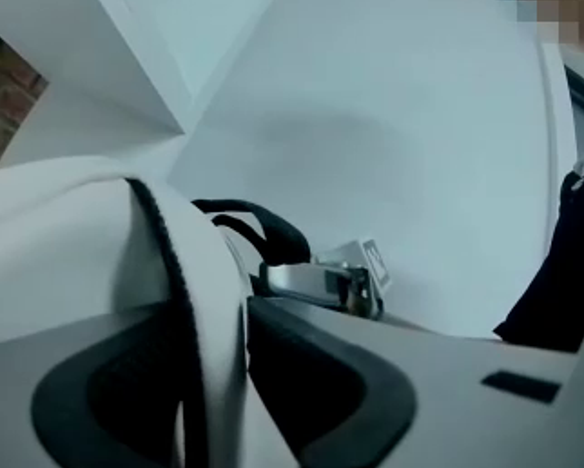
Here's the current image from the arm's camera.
In the real scene, point (345, 213) and point (87, 26) are separated by 21.6 in, point to point.
Judging by eye, point (430, 31) is 26.8 in from the camera.
For point (120, 48) versus point (298, 149), the deeper object is point (298, 149).
The Euclidean distance from point (120, 48) to point (280, 2) measures 31.6 in.
